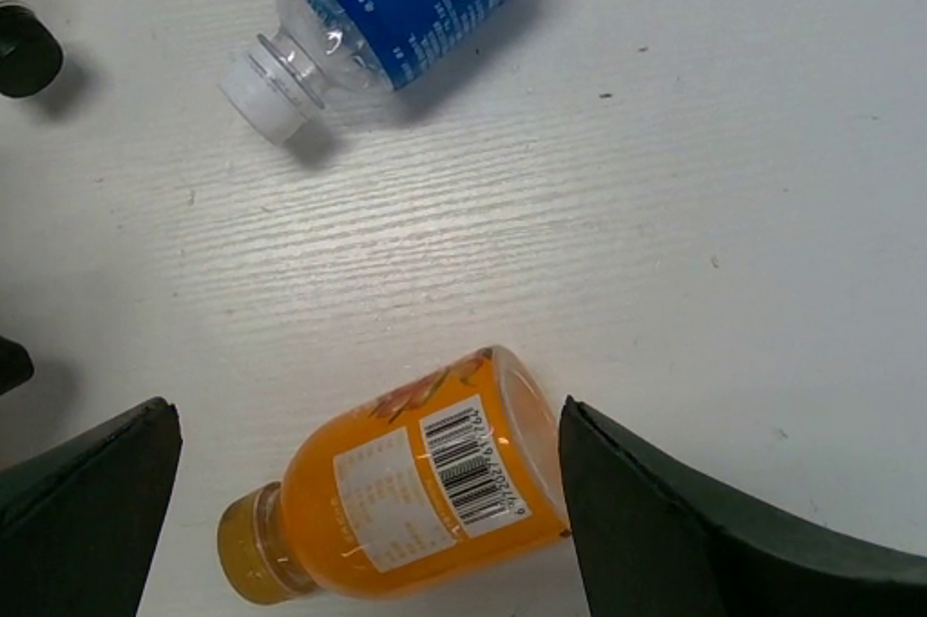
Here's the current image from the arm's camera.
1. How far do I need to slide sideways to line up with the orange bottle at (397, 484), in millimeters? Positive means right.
6
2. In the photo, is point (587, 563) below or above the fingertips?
below
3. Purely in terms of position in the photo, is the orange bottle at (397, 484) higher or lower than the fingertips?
lower
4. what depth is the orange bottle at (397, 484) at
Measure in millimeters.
204
